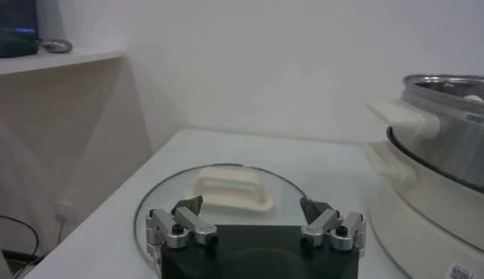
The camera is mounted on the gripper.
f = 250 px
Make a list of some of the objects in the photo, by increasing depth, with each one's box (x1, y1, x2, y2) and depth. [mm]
- stainless steel steamer pot: [368, 74, 484, 193]; 242 mm
- white electric cooker: [365, 75, 484, 279]; 268 mm
- glass pot lid: [133, 164, 307, 268]; 372 mm

